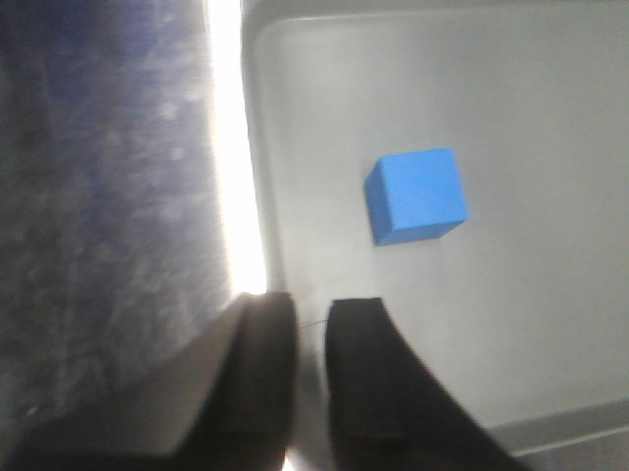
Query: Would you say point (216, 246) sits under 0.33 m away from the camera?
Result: yes
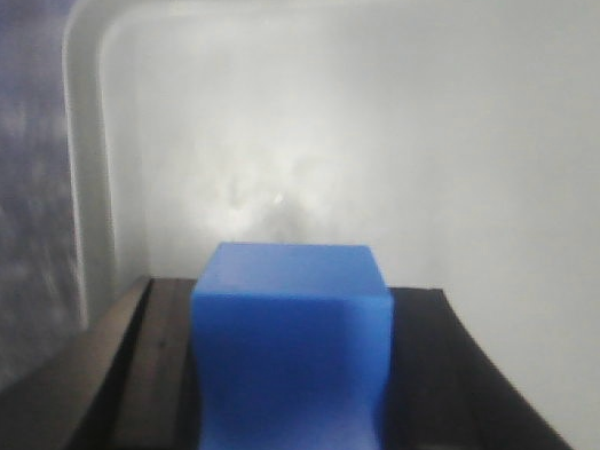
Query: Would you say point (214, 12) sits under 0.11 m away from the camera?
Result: no
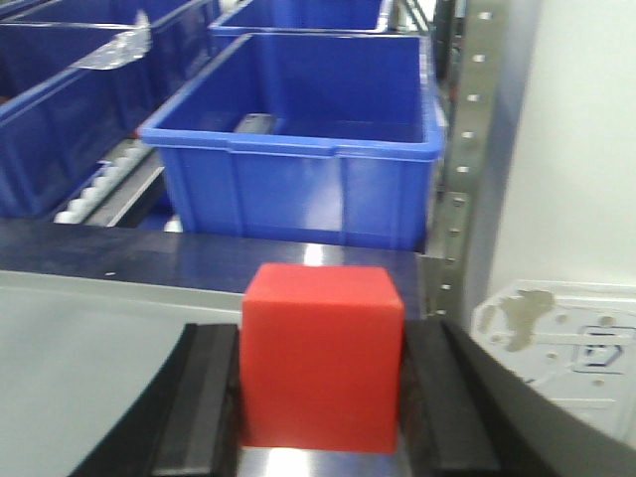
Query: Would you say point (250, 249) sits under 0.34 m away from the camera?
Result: no
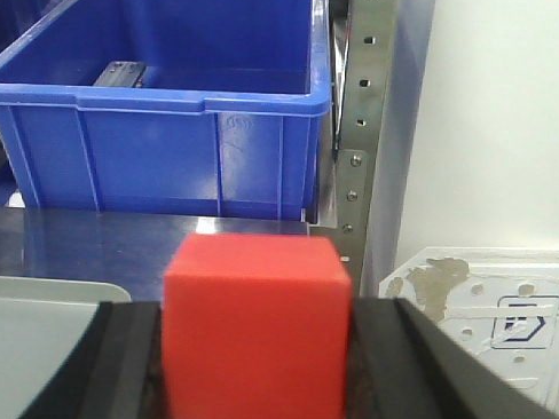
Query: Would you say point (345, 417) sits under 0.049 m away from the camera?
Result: no
